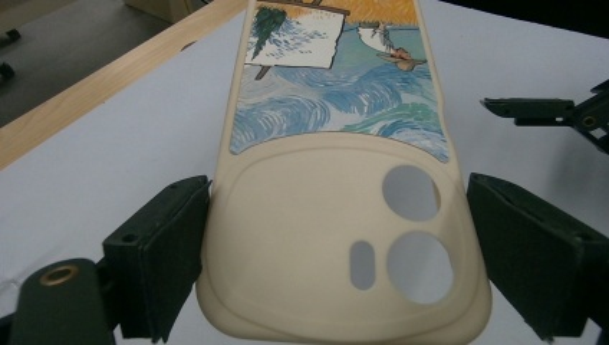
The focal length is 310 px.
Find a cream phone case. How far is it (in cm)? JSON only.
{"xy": [335, 124], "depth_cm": 9.1}
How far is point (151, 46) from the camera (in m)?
0.444
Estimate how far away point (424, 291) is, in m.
0.216
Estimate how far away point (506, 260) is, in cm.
7.5
